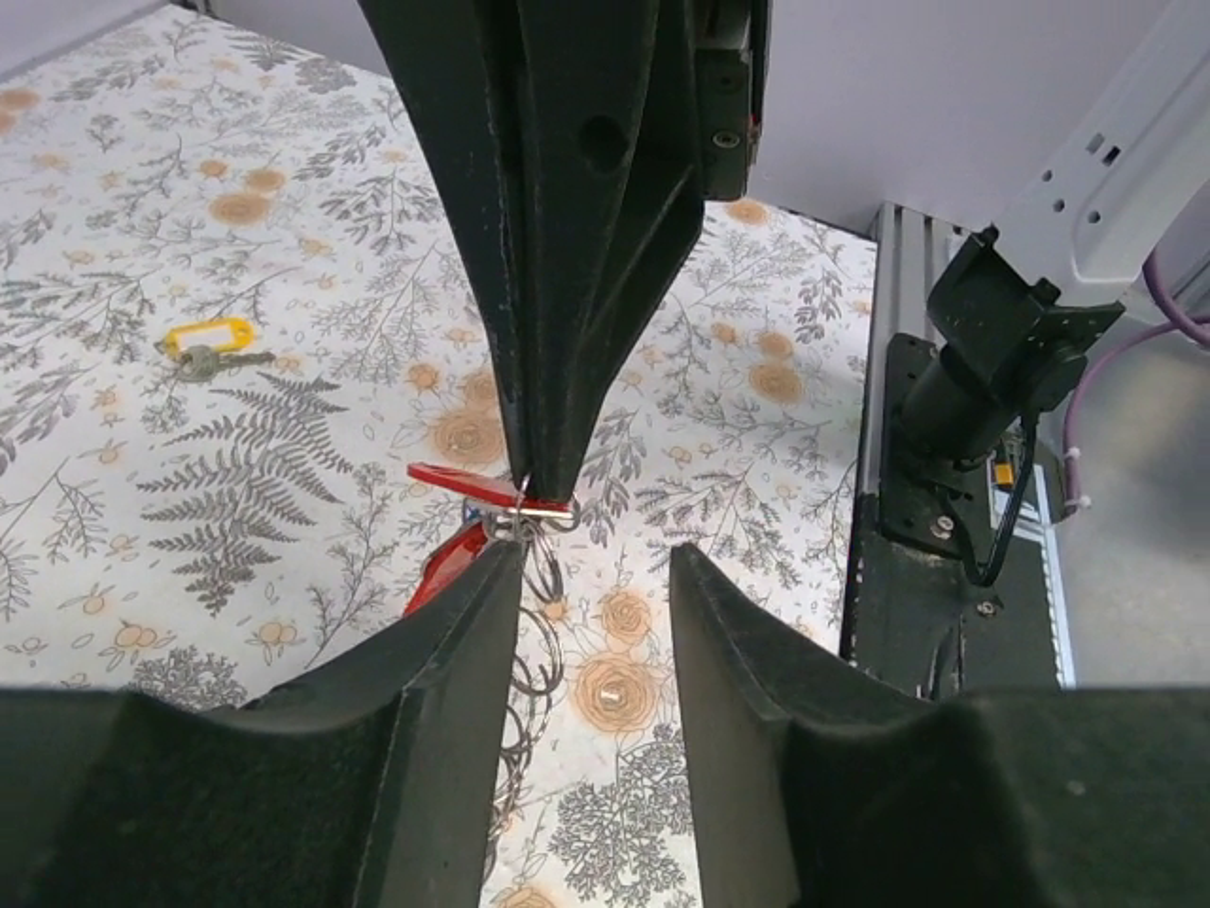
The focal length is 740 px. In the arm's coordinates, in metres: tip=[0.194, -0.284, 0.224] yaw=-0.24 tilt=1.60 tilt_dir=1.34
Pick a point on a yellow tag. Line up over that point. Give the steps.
Yellow tag: pixel (224, 335)
Where the gripper would land: (504, 839)
Offset right in the image ≈ -0.197 m
Offset up in the image ≈ 0.268 m
Image right, in the arm's axes = (cos(yaw), sin(yaw)) = (cos(-0.24), sin(-0.24)) = (0.971, -0.238)
Image up, in the arm's axes = (-sin(yaw), cos(yaw)) = (0.238, 0.971)
Move = offset right × image right + offset up × image up = -0.197 × (0.971, -0.238) + 0.268 × (0.238, 0.971) = (-0.128, 0.307) m
Target = tip + move = (0.194, -0.284) + (-0.128, 0.307) = (0.066, 0.023) m
Length of the move = √((-0.128)² + 0.307²) = 0.333 m
Lined up before the move (within 0.02 m)? 0.333 ≥ 0.02, so no
